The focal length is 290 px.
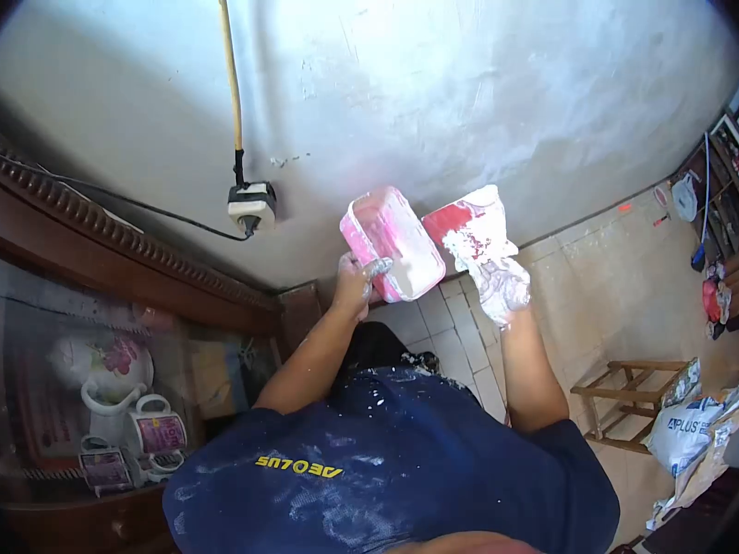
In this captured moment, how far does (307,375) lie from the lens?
391mm

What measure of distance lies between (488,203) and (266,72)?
0.334 m

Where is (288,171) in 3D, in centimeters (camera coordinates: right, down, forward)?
(-13.1, -17.1, 42.6)

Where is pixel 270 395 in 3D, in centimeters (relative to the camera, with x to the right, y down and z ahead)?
(-14.6, 17.7, 37.7)

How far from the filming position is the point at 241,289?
0.605 meters

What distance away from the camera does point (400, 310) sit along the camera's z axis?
1387 millimetres

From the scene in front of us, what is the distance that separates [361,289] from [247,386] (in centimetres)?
37.0

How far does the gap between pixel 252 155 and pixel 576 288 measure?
5.410 feet

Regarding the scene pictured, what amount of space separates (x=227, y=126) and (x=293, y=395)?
0.377 m

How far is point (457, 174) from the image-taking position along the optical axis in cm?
59.5

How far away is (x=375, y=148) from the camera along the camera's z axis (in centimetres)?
44.8

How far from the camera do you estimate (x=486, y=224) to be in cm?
37.9

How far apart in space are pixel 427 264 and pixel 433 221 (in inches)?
4.59

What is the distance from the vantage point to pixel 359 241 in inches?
18.09

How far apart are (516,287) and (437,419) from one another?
0.210 metres

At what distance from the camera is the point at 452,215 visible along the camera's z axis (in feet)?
1.304

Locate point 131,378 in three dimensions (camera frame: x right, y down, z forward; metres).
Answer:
(-0.388, 0.170, 0.322)

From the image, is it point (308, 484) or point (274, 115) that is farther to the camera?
point (274, 115)

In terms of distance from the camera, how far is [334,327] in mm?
422
